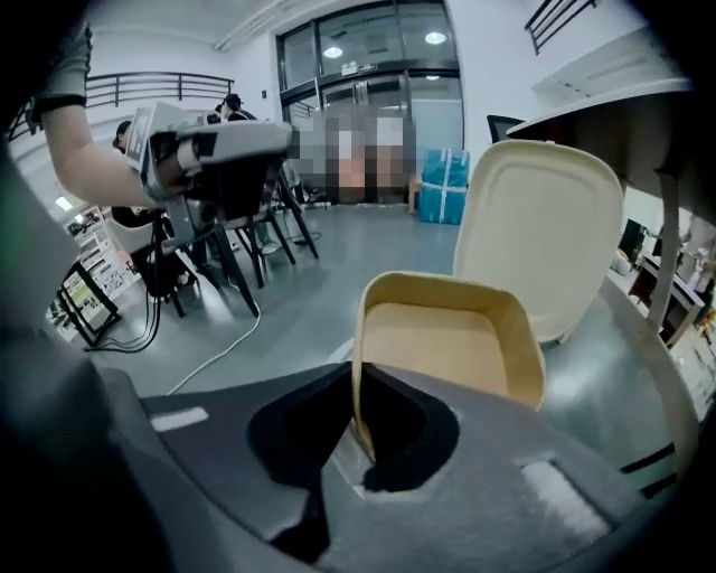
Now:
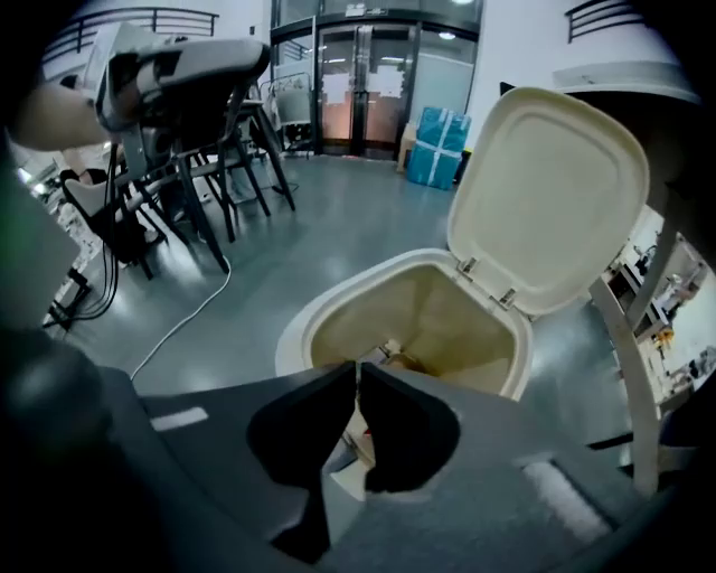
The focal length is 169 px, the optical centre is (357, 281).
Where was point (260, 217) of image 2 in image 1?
[286, 265]
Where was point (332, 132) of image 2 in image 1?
[345, 182]
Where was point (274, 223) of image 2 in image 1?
[299, 270]
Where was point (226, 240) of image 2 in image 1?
[255, 286]
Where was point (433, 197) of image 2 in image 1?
[446, 233]
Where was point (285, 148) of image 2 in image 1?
[305, 200]
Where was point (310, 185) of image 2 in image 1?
[330, 233]
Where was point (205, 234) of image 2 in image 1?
[236, 280]
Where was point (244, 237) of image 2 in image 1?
[272, 284]
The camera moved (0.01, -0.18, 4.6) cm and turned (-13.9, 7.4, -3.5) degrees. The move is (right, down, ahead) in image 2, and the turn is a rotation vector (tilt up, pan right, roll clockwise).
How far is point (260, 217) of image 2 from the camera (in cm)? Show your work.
Match in image 1: (286, 265)
Lens distortion: too large to triangulate
Depth ≈ 112.7 cm
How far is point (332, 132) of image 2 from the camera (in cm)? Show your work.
Match in image 1: (345, 182)
Lens distortion: too large to triangulate
Depth ≈ 251.8 cm
